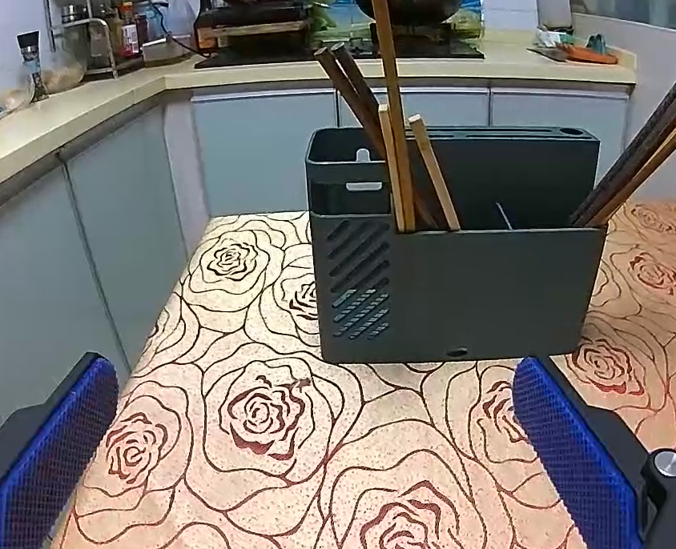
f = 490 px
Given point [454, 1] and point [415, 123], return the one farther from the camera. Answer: point [454, 1]
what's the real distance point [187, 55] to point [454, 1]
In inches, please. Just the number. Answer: 33.3
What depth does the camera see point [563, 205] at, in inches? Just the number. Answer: 13.4
